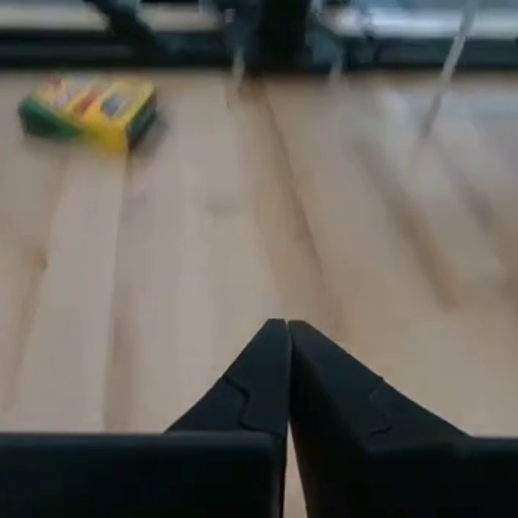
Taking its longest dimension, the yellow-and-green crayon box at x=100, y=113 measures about 4 inches.
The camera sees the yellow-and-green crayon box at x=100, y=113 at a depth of 16 inches.
